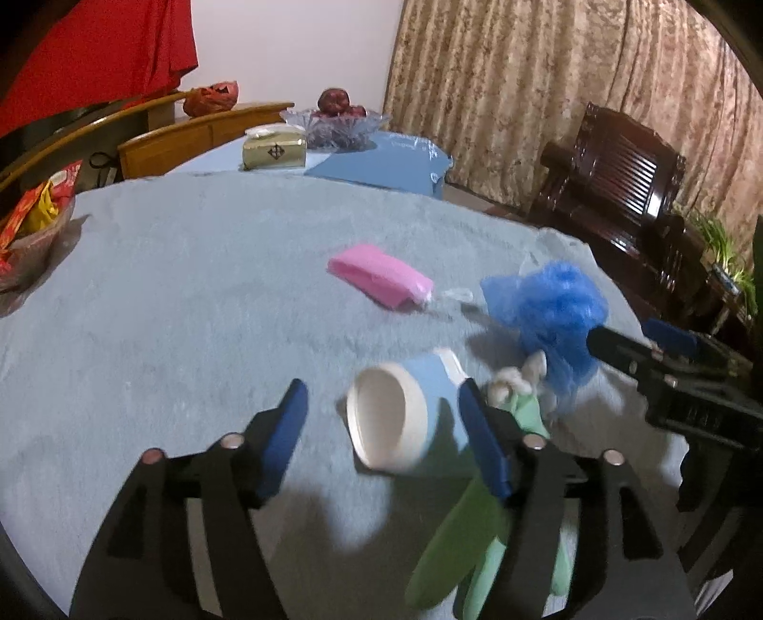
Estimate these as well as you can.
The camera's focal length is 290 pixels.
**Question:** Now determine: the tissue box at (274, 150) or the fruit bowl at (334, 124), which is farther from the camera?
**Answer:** It's the fruit bowl.

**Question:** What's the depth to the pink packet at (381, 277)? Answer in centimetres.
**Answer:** The depth is 22.0 centimetres.

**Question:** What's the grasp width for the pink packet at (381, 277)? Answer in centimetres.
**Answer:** About 3.7 centimetres.

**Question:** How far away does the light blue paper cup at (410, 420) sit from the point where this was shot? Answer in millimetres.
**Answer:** 113 millimetres, roughly.

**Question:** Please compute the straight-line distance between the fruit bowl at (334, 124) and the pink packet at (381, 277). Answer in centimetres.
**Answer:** Around 47.7 centimetres.

